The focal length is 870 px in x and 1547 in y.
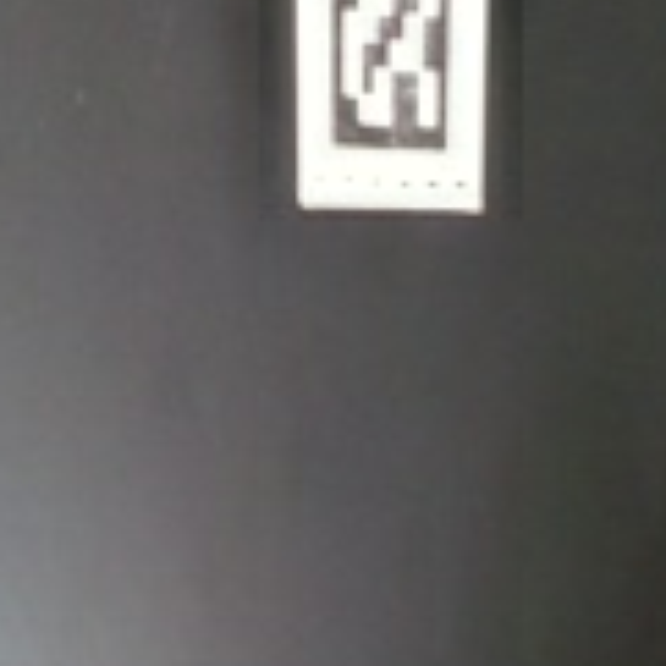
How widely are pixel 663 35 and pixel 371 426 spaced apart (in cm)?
7.4

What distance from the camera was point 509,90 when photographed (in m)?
0.173

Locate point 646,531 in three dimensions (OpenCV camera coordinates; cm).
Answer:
(6.9, 2.4, 18.6)

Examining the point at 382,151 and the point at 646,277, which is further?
the point at 646,277

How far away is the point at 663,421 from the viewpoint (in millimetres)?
182

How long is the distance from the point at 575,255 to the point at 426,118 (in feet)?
0.161

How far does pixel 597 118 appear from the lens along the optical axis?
0.568ft

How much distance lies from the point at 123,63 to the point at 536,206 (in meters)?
0.083

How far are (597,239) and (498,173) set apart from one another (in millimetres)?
22

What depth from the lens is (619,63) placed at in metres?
0.171

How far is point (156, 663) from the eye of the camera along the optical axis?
192 mm

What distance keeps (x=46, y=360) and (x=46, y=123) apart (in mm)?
27

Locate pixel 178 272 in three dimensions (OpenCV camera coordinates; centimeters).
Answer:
(-3.1, -0.7, 17.9)

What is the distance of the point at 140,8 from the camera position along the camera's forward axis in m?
0.172

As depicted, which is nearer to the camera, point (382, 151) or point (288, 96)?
point (382, 151)

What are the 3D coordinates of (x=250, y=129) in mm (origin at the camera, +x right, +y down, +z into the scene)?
(-16, -23, 175)

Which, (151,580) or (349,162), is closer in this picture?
(349,162)

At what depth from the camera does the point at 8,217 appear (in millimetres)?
178

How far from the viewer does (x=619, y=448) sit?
0.183 meters

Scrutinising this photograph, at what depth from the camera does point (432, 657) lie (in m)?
0.191
